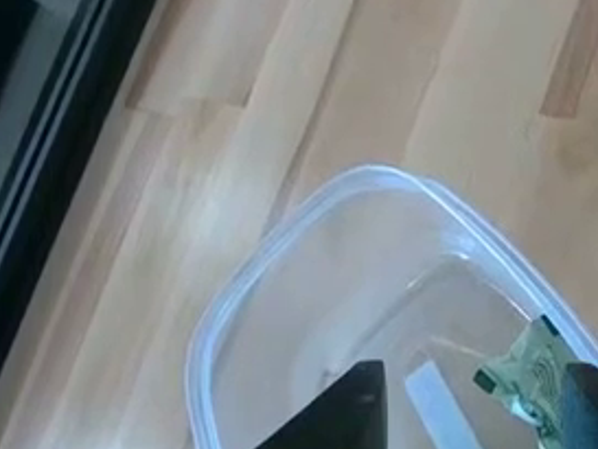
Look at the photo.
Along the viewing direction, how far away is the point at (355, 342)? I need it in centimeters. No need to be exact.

22 centimeters.

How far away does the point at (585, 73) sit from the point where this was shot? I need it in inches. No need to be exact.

8 inches.

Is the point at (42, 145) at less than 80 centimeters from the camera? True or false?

True.

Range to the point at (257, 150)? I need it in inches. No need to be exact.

11 inches.

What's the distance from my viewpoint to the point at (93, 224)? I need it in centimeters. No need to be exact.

34 centimeters.

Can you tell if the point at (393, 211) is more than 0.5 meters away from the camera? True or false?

False.

